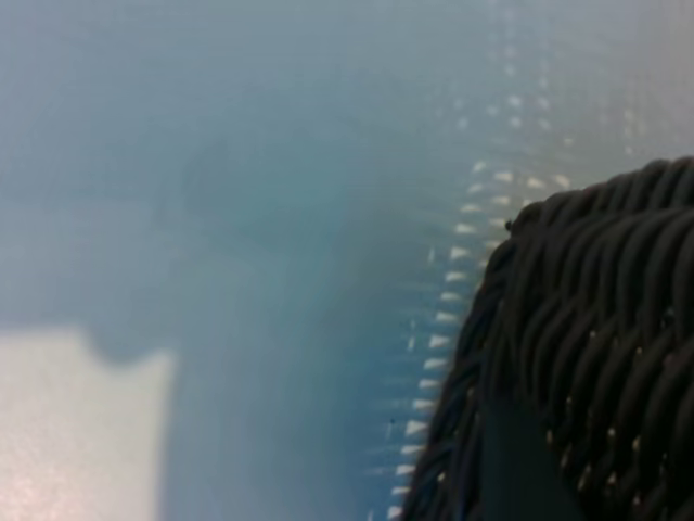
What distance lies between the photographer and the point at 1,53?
86mm

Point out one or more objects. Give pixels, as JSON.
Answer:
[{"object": "weave", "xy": [607, 305]}]
